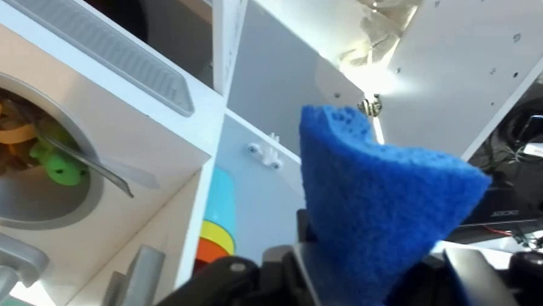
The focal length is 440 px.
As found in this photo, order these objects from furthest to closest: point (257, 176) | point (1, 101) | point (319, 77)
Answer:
point (319, 77) → point (257, 176) → point (1, 101)

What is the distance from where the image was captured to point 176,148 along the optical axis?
1.067 ft

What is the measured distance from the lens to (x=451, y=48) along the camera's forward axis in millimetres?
526

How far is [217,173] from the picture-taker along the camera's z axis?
0.440 m

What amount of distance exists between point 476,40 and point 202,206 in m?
0.349

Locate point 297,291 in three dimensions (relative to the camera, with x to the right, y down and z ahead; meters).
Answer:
(0.006, 0.034, 0.107)

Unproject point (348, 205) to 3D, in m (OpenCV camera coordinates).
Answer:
(0.022, 0.015, 0.127)

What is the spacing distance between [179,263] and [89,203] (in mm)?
140

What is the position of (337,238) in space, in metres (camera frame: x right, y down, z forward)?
(0.020, 0.025, 0.131)

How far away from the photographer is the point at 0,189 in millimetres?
380

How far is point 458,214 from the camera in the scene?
122 millimetres

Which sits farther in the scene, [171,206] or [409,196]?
[171,206]

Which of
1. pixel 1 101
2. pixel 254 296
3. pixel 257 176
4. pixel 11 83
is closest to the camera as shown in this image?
pixel 254 296

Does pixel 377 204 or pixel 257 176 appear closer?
pixel 377 204

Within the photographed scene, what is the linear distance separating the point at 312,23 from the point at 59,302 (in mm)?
524

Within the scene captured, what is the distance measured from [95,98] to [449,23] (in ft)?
1.413

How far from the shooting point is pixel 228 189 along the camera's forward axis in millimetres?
442

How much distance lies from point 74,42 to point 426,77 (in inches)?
16.49

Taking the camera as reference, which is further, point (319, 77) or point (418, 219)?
point (319, 77)

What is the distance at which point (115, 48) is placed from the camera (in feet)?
1.087

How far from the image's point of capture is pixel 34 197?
15.01 inches

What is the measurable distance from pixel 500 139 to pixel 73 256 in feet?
5.694

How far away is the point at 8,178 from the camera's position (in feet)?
1.246
